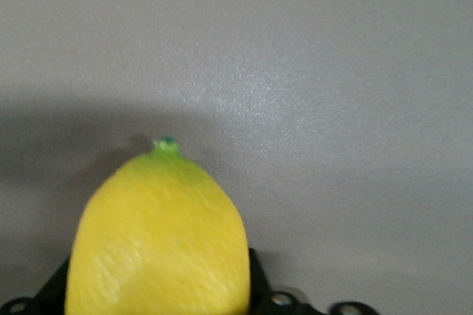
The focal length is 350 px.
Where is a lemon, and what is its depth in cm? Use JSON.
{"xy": [159, 277], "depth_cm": 9.2}
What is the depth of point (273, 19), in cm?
14.7
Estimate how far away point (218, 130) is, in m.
0.15
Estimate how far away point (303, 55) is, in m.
0.15
